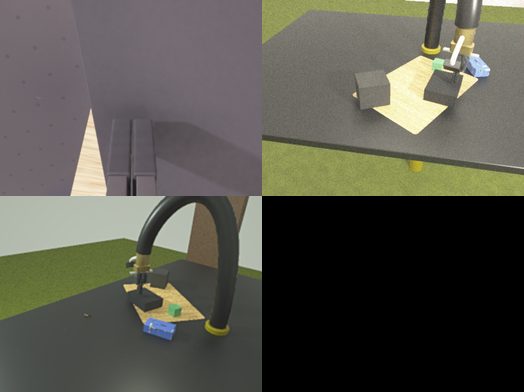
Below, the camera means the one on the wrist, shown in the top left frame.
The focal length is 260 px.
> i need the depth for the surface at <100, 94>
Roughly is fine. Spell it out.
Thirteen centimetres
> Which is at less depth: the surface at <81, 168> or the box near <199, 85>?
The box near <199, 85>
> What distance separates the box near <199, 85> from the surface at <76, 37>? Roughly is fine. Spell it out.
Eight centimetres
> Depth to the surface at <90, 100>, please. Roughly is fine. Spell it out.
Thirteen centimetres
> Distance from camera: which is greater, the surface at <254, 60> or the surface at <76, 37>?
The surface at <76, 37>
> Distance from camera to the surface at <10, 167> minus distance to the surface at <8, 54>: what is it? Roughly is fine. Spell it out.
Six centimetres
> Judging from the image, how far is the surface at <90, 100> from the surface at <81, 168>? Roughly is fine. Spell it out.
Twelve centimetres
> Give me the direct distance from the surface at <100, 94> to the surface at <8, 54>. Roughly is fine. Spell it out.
Eight centimetres
